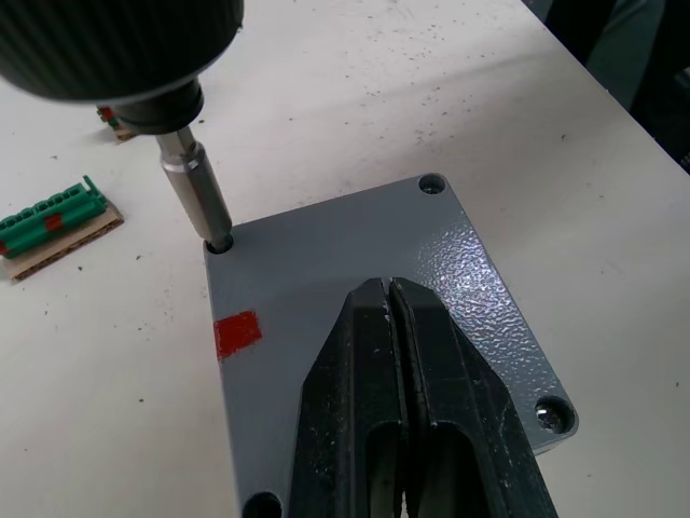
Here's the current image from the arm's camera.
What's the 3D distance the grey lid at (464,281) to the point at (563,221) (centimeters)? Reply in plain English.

distance from the grey lid at (464,281) to the point at (563,221) is roughly 9.8 centimeters

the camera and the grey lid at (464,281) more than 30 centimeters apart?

No

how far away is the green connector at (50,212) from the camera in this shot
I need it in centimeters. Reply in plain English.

The camera is separated from the green connector at (50,212) by 18.4 centimeters.

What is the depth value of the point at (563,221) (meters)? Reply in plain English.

Relative to the camera, the point at (563,221) sits at a depth of 0.180 meters.

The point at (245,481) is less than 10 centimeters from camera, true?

Yes

